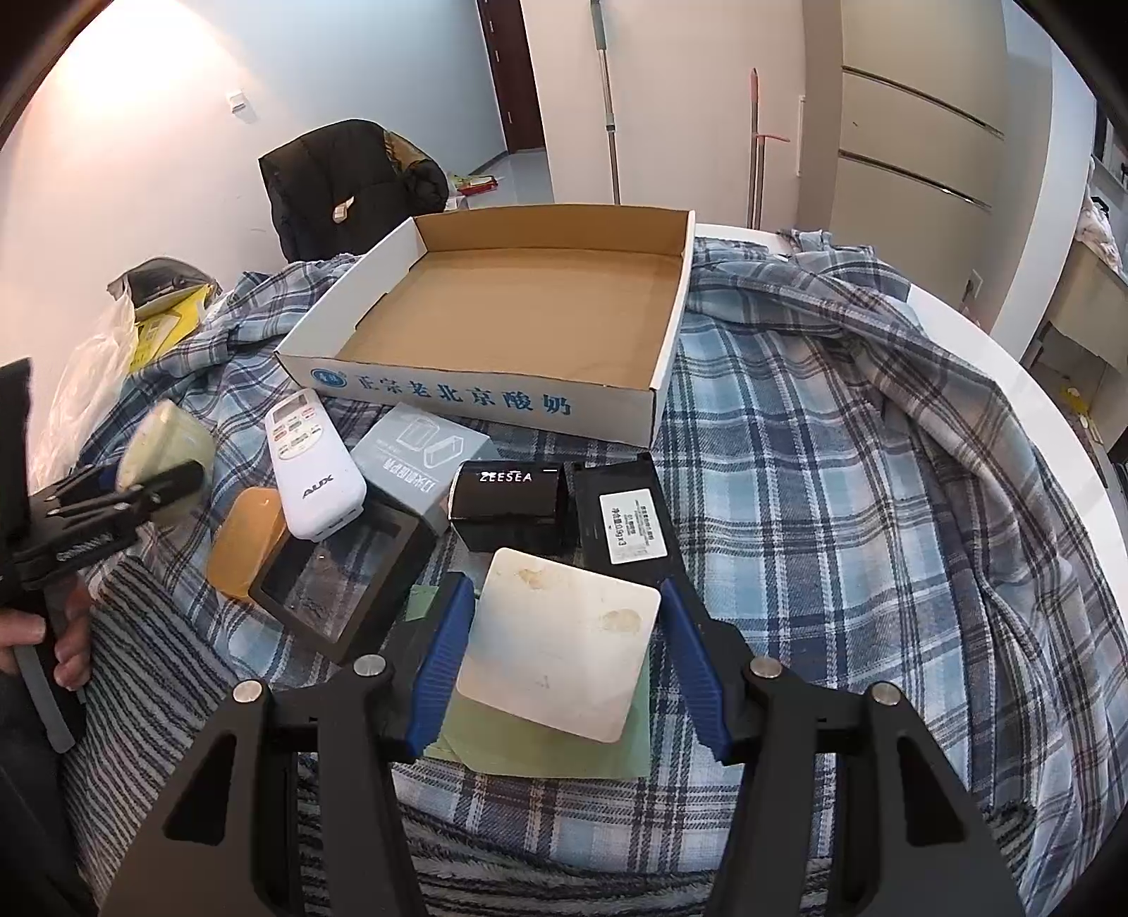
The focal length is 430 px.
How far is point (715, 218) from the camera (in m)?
1.354
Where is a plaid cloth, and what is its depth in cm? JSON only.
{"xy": [847, 494], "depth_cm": 16.8}
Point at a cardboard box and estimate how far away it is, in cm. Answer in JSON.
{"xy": [508, 318], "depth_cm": 27.1}
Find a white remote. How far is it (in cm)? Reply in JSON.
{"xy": [311, 473], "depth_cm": 17.6}
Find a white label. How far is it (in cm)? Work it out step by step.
Location: (624, 519)
Endpoints: (605, 531), (658, 521)
Apparent size = √((658 − 605)² + (531 − 521)²) = 54 px
Real size ≈ 1.9 cm
Distance from the camera = focal length × real size / apparent size = 430 × 1.9 / 54 = 15.1 cm
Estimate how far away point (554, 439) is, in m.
0.208
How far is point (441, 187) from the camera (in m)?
1.187
